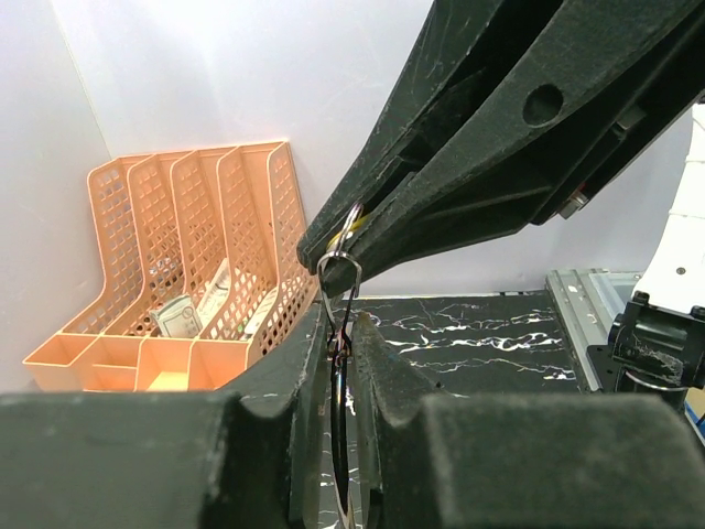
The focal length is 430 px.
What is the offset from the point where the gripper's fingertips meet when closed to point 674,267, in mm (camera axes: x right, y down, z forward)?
(303, -19, 239)

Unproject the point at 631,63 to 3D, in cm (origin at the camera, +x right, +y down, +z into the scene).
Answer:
(6.0, -4.2, 8.9)

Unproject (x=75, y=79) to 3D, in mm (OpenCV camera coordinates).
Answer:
(-434, -303, 688)

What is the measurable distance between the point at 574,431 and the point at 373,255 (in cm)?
9.8

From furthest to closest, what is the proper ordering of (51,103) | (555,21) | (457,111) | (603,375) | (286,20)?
(51,103)
(286,20)
(603,375)
(457,111)
(555,21)

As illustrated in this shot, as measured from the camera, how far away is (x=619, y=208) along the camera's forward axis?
2.134 ft

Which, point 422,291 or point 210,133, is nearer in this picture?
point 210,133

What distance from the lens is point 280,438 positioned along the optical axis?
52 mm

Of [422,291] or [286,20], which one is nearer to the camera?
[286,20]

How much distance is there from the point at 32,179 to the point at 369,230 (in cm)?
69.3

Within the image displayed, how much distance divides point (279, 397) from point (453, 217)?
0.089 m

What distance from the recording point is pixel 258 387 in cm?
8.2

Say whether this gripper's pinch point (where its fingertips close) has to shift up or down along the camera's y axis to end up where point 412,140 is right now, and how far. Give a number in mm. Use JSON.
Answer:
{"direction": "up", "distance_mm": 54}

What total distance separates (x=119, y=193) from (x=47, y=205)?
11.5 cm

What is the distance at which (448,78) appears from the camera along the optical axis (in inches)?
4.42

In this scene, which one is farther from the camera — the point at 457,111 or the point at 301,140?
the point at 301,140

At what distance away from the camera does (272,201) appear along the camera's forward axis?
2.057ft

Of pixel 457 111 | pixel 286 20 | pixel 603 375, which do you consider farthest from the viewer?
pixel 286 20

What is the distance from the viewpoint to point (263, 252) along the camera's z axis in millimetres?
747

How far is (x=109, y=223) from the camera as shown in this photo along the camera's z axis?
72.4 centimetres

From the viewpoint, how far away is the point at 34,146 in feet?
2.062

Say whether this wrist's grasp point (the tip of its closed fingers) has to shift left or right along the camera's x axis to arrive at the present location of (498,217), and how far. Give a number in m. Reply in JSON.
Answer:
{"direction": "right", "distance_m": 0.055}

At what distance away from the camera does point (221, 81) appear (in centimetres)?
64.8

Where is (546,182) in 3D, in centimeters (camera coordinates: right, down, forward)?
(6.3, -2.6, 13.3)

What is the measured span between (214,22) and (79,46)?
0.779ft

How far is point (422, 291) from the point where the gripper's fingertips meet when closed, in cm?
64.4

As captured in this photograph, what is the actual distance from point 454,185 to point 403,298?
62.8cm
